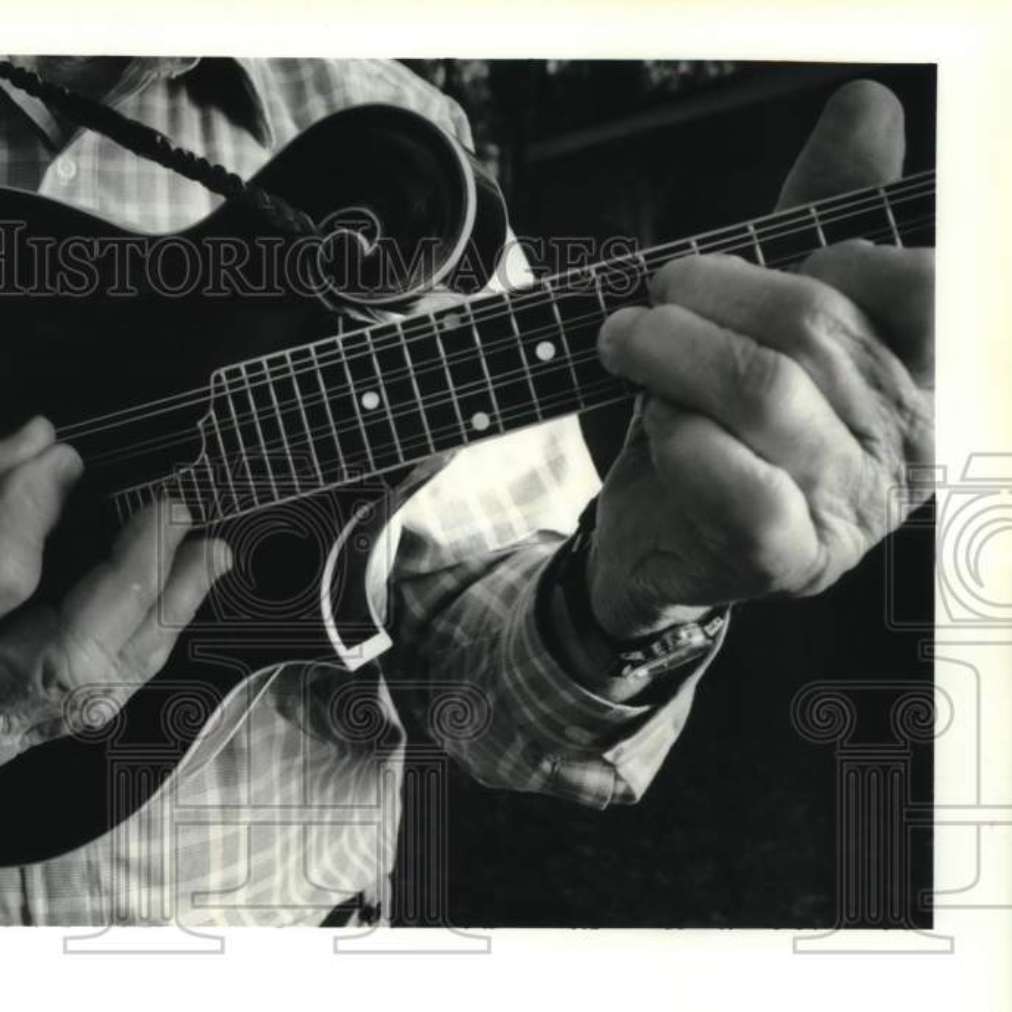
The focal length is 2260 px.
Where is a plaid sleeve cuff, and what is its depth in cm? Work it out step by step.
Location: (556, 705)
Edges: (465, 596), (636, 799)
Apparent size = √((636 − 465)² + (799 − 596)²) = 265 px
True size ≈ 10.1 cm
Distance from the camera = focal length × true size ÷ apparent size = 2260 × 10.1 ÷ 265 = 86.1 cm
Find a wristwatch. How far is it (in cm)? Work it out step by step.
Location: (636, 650)
Edges: (552, 559), (690, 665)
Apparent size = √((690 − 552)² + (665 − 559)²) = 174 px
True size ≈ 6.5 cm
Distance from the camera = focal length × true size ÷ apparent size = 2260 × 6.5 ÷ 174 = 84.4 cm
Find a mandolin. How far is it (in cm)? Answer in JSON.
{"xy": [155, 424], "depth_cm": 83.5}
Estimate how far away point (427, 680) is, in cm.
86.7
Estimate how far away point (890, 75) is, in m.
0.867
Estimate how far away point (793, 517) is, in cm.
81.0
